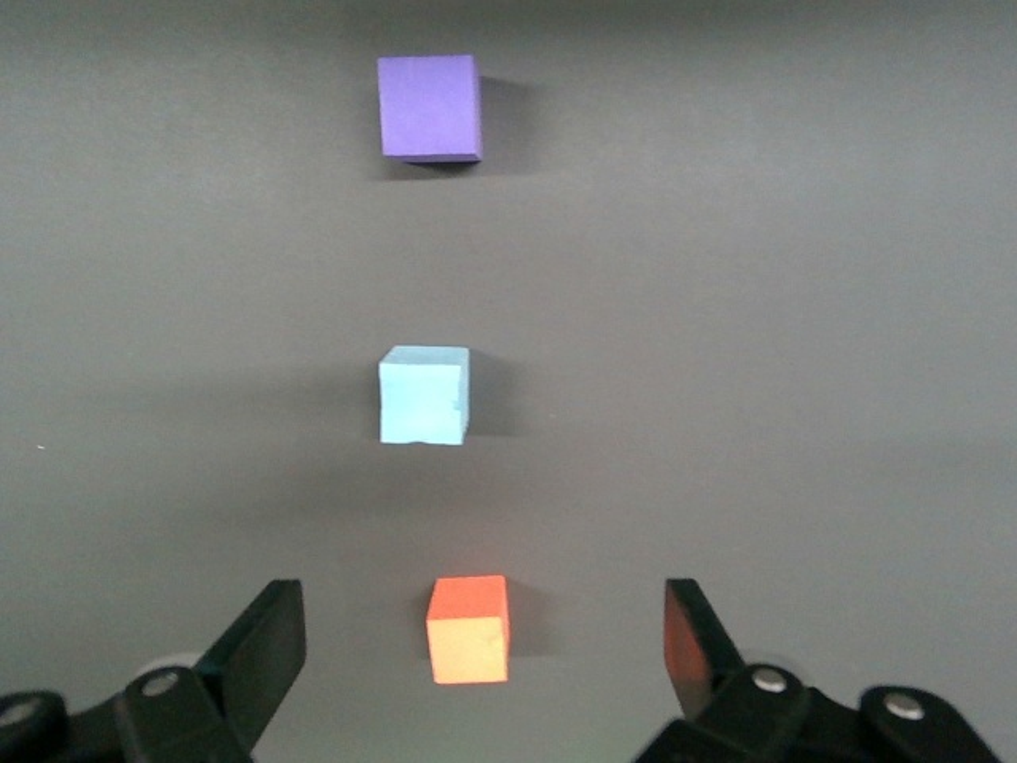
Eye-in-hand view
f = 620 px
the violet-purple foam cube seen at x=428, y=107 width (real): 64 millimetres
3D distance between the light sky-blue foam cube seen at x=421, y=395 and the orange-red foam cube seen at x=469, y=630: 200 millimetres
